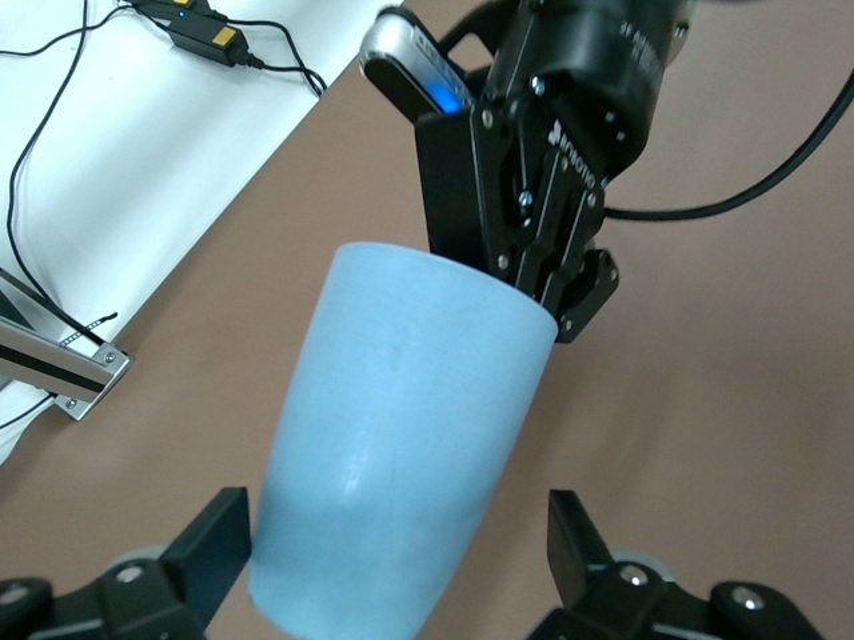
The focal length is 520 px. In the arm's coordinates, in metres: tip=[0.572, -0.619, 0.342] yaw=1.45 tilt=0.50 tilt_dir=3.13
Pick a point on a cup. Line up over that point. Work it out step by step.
Cup: pixel (402, 440)
Going straight down, the gripper lands at: (398, 521)
Gap right in the picture ≈ 0.006 m
Gap up in the picture ≈ 0.019 m
Picture right, in the arm's axes = (cos(yaw), sin(yaw)) = (cos(1.45), sin(1.45)) = (0.121, 0.993)
Picture up, in the arm's axes = (-sin(yaw), cos(yaw)) = (-0.993, 0.121)
Move = gap right · picture right + gap up · picture up = 0.006 · (0.121, 0.993) + 0.019 · (-0.993, 0.121) = (-0.018, 0.008) m
New position = tip + move = (0.572, -0.619) + (-0.018, 0.008) = (0.554, -0.611) m
Length of the move = √((-0.018)² + 0.008²) = 0.01970 m
Lined up to begin with (within 0.02 m)? 0.01970 < 0.02, so yes
